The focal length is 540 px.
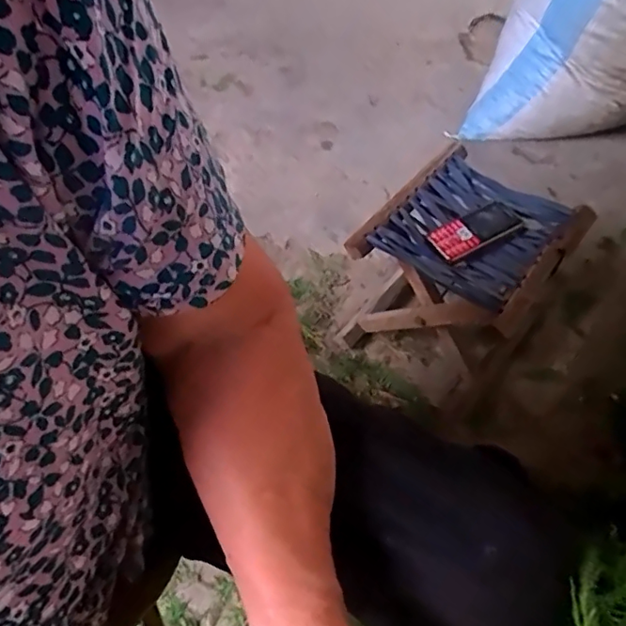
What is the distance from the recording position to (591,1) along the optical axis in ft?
2.870

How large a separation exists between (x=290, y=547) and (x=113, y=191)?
183mm

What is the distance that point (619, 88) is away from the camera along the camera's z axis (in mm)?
976

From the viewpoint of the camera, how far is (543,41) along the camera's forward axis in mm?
990

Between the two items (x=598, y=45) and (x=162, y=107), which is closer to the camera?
(x=162, y=107)

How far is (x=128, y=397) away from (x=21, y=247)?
10.4 cm

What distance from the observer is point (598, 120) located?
1052 millimetres

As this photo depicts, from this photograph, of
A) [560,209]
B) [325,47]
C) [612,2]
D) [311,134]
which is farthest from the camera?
[325,47]

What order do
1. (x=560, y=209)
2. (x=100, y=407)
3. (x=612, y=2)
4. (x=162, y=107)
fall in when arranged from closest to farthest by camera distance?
(x=162, y=107) → (x=100, y=407) → (x=560, y=209) → (x=612, y=2)

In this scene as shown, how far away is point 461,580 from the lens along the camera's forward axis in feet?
0.910

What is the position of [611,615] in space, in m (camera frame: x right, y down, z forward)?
(0.204, 0.206, 0.369)

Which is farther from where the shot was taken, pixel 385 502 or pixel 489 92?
pixel 489 92

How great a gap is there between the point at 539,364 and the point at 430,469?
638 millimetres

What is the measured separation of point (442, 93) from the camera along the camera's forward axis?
118.6 cm

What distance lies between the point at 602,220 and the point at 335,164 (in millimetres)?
526

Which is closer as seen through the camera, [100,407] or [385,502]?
[100,407]

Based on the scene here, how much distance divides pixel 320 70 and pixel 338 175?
392 mm

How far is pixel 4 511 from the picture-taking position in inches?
9.20

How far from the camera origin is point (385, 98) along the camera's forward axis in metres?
1.209

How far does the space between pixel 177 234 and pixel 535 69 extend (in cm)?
102.2

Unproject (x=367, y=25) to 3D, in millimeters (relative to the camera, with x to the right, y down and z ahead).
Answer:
(151, -787, 1483)

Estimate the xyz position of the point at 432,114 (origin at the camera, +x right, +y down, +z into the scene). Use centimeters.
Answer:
(26.3, -43.6, 118.7)

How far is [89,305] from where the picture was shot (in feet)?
0.786
